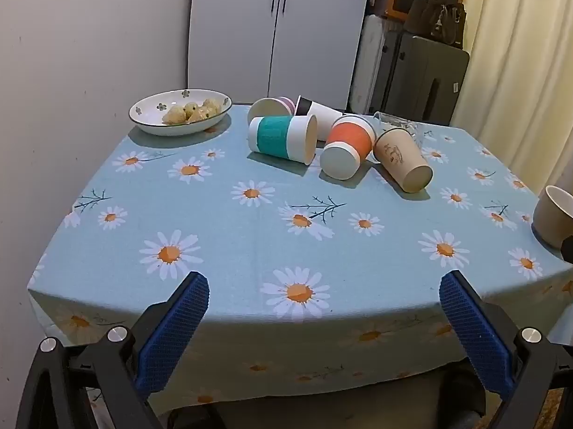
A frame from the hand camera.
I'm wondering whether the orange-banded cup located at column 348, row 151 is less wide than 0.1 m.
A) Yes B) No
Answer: A)
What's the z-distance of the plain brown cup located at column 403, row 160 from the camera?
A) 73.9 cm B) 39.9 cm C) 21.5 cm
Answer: B)
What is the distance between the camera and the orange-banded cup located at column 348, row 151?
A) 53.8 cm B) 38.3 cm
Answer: B)
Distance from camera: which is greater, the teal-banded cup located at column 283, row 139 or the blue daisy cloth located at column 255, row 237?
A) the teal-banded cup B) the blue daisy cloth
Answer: A)
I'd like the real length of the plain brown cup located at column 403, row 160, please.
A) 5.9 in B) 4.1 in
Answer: B)
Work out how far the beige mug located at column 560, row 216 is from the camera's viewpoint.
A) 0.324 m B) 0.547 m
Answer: A)
